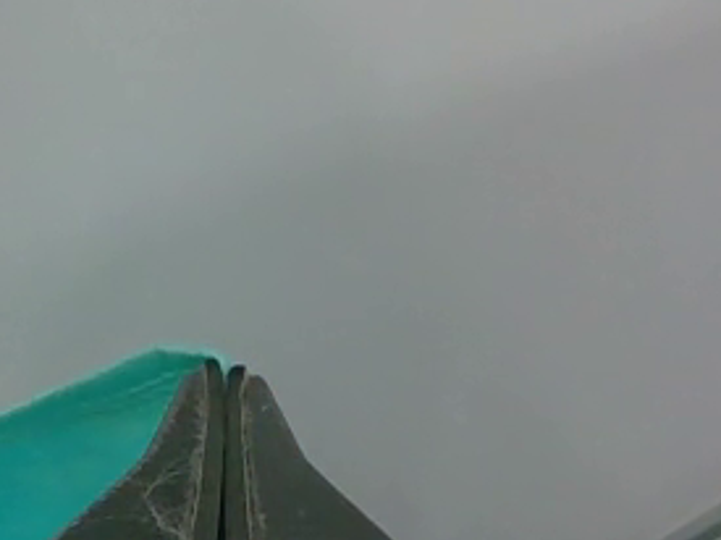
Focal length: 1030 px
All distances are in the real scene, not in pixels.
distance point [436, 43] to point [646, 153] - 11.2 cm.
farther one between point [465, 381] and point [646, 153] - Point [465, 381].
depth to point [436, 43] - 43.0 cm.
